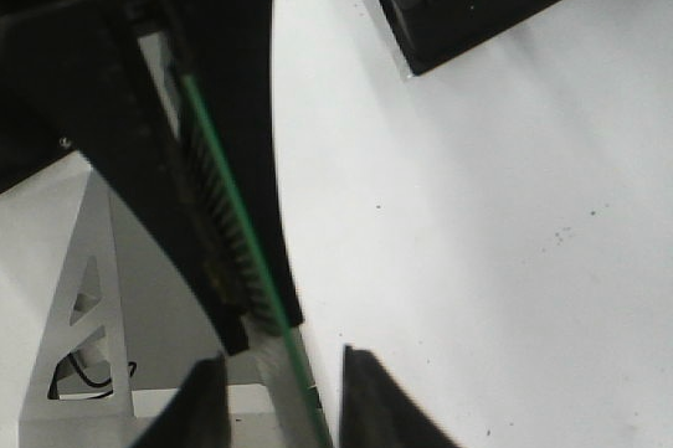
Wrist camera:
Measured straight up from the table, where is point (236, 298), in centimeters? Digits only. 16.5
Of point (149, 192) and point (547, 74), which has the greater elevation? point (149, 192)
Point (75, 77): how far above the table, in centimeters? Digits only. 20.7
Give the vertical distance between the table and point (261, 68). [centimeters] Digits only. 18.9
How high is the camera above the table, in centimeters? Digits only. 26.4
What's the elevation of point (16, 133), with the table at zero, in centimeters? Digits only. 3.5
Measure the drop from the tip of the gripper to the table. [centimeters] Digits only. 15.6
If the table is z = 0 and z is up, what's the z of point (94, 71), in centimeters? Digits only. 20.6
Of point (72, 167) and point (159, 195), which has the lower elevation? point (72, 167)
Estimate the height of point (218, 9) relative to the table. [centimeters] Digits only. 19.9
